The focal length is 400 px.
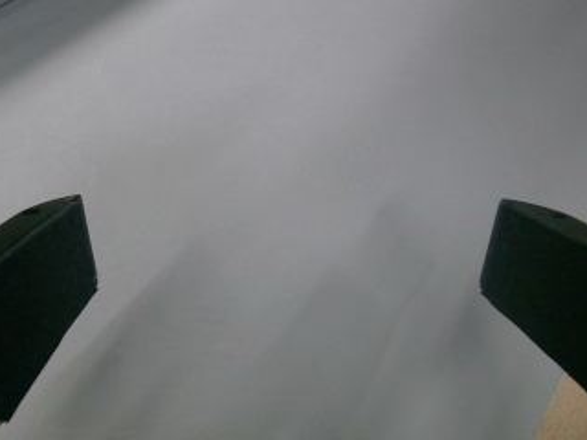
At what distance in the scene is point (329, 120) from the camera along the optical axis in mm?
152

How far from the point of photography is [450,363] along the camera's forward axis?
0.12m

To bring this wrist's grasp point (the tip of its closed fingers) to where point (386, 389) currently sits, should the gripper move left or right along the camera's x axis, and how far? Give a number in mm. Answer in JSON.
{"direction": "right", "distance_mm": 25}

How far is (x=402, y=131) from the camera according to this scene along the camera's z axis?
0.15 m

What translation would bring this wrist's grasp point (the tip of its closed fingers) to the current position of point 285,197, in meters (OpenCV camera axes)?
(-0.004, -0.010, 0.023)

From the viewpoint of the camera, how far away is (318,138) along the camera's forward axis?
14.8 cm

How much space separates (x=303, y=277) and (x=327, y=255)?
0.01 meters

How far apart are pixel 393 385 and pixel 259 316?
41mm

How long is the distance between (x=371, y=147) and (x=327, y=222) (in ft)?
0.12

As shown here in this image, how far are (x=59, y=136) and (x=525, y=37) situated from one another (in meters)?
0.20

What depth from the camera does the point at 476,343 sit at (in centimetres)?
11.9

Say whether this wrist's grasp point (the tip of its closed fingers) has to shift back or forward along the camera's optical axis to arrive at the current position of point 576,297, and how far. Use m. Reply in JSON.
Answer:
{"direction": "back", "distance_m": 0.042}

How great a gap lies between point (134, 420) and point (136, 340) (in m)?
0.02

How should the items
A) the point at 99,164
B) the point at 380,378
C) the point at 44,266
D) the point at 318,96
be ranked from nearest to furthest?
the point at 44,266 → the point at 380,378 → the point at 99,164 → the point at 318,96

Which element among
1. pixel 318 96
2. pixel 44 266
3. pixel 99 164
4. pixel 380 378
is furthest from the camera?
pixel 318 96

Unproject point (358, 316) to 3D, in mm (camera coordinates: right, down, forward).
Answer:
(19, 28, 119)

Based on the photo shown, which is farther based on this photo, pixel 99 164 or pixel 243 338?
pixel 99 164

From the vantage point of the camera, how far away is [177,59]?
0.16m

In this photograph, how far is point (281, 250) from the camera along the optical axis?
0.13 m

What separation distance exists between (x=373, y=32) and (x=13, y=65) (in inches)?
5.92

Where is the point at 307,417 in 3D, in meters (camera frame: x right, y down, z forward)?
(0.003, 0.052, 0.105)

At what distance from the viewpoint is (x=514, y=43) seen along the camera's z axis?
0.18 metres

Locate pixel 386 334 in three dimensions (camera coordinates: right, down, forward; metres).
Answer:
(0.027, 0.033, 0.118)

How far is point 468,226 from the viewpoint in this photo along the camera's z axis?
13.7 cm

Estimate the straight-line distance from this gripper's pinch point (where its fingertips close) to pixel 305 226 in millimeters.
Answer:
19

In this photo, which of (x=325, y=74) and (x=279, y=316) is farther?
(x=325, y=74)
